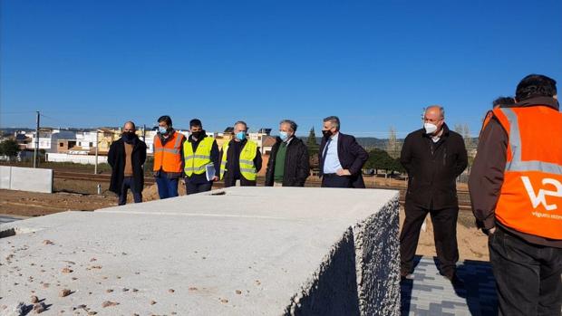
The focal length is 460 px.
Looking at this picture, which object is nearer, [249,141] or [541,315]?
[541,315]

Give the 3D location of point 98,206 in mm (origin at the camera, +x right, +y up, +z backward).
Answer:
(-5370, -1439, -13562)

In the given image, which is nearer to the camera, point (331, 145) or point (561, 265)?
point (561, 265)

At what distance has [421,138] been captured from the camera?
504 cm

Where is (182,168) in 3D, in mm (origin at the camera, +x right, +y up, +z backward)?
(-1604, -177, -7523)

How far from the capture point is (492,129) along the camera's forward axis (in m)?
2.77

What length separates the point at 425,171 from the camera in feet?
16.3

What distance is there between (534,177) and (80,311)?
241 cm

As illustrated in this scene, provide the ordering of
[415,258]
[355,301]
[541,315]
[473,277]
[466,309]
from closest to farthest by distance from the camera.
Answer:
[355,301] → [541,315] → [466,309] → [473,277] → [415,258]

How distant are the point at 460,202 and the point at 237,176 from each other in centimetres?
1715

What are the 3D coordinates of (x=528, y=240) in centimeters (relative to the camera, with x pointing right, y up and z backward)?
(137, -46, -256)

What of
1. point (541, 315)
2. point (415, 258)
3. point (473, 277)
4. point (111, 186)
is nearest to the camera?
point (541, 315)

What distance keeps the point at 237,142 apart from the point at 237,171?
1.51ft

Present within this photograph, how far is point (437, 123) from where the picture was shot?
16.0 ft

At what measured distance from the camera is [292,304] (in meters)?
1.24

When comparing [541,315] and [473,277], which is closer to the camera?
[541,315]

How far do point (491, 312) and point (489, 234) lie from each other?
1771mm

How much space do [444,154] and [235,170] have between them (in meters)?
3.43

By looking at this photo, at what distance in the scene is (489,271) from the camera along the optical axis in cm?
578

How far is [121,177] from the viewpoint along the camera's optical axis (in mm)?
7828

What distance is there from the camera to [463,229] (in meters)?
10.3

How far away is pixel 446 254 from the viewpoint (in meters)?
5.12

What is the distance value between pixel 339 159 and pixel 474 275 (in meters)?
2.17
